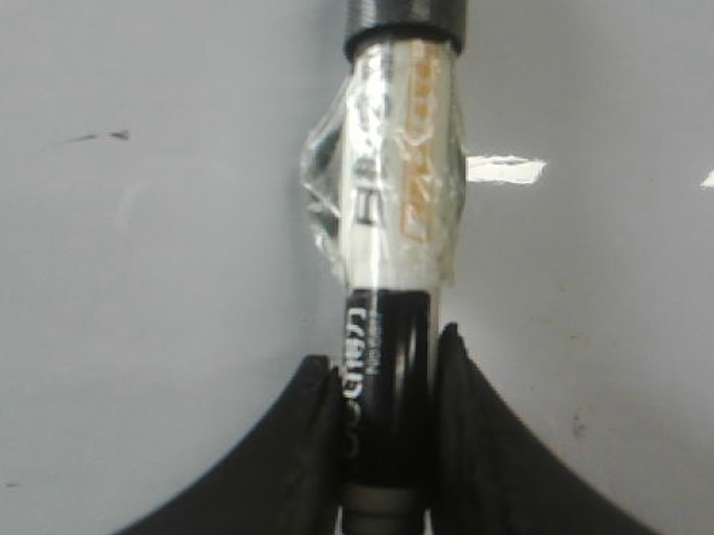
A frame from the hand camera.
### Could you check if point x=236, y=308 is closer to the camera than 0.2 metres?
yep

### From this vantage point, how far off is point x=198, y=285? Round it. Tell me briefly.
From the lens, point x=198, y=285 is about 0.13 metres away.

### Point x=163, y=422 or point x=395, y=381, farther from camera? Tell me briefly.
Depth comparison of point x=163, y=422 and point x=395, y=381: the farther is point x=163, y=422.

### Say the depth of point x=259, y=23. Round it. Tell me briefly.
The camera sees point x=259, y=23 at a depth of 0.13 metres.

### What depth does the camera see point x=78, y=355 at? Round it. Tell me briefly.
The depth of point x=78, y=355 is 0.13 metres.

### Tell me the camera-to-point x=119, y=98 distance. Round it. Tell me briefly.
The range from the camera to point x=119, y=98 is 0.12 metres.

